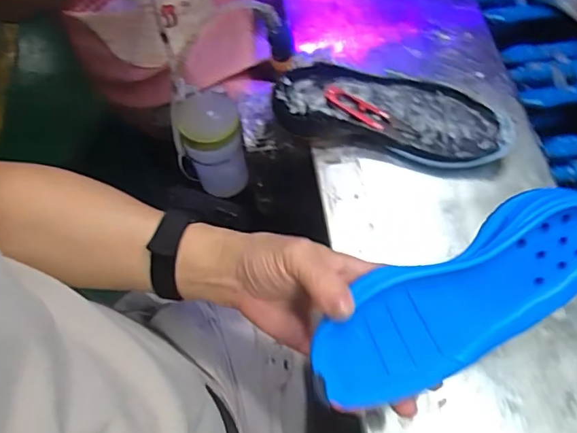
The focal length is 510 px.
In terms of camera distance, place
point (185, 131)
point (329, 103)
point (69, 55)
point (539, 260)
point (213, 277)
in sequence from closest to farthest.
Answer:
1. point (539, 260)
2. point (213, 277)
3. point (329, 103)
4. point (185, 131)
5. point (69, 55)

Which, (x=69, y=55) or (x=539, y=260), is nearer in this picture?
(x=539, y=260)

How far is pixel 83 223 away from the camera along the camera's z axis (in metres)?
0.417

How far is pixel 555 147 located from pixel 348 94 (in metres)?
0.246

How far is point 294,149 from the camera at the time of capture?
610 mm

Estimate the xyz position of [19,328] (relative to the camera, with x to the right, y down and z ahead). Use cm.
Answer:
(-13.3, 5.5, 26.6)

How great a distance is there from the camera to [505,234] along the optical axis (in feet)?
1.106

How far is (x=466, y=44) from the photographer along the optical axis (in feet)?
1.910

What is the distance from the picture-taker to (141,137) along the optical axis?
3.159 feet

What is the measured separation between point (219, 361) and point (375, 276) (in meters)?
0.242

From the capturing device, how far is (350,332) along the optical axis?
0.332 metres

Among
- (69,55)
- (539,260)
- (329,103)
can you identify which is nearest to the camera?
(539,260)

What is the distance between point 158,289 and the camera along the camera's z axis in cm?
41.0

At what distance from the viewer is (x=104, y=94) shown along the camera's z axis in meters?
0.848

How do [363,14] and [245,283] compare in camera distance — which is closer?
[245,283]

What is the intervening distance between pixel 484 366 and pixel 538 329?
0.060 m

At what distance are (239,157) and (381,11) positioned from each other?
256 mm

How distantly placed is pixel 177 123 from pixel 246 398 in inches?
12.41

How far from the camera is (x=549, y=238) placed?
352mm

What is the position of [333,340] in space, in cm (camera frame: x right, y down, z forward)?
(2.9, 7.9, 33.0)

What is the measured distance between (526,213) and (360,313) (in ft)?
0.439

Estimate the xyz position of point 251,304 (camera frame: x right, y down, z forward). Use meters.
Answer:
(-0.028, 0.067, 0.398)

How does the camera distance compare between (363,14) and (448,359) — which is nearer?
(448,359)
